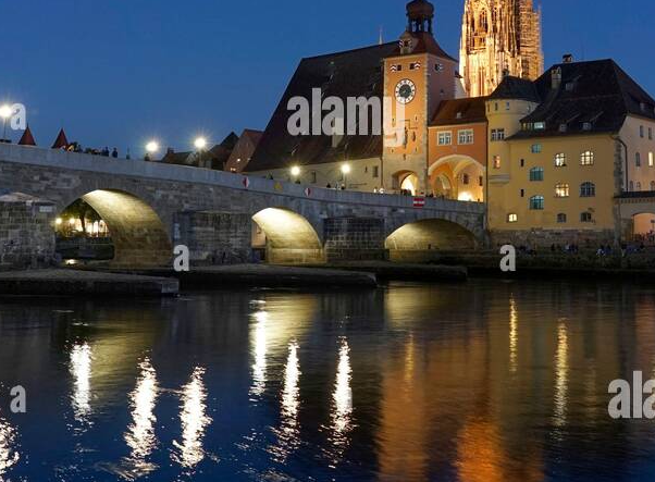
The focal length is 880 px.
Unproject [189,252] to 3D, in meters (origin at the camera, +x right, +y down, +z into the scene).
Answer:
(-7.40, 0.60, 47.94)

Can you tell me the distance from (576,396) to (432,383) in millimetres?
2704

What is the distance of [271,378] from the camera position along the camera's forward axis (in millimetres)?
17397

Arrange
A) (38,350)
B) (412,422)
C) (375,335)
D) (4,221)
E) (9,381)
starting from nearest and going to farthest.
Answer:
(412,422) < (9,381) < (38,350) < (375,335) < (4,221)

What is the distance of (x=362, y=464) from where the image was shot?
1087 cm

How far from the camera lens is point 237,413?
1390 centimetres

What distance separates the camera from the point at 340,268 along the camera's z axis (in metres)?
55.1

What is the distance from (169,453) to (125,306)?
23.2 meters

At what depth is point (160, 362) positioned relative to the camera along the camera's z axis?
1925 centimetres

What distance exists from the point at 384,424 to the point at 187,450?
304cm

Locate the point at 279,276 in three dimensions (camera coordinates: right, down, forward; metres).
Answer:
(-2.41, 1.76, 44.61)

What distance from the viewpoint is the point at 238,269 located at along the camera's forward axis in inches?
1809

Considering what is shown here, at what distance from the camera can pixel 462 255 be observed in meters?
67.7

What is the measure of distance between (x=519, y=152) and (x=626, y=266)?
20.8 meters

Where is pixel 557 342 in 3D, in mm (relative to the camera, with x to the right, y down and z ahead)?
(6215, 2705, 23975)

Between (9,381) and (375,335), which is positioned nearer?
(9,381)

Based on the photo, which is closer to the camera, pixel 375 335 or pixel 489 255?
pixel 375 335

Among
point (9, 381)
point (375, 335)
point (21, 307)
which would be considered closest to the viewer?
point (9, 381)

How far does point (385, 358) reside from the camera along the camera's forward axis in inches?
804

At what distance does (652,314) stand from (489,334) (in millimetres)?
9688

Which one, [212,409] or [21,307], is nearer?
[212,409]

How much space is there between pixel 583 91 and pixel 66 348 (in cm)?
6176

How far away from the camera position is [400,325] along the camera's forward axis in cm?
2804
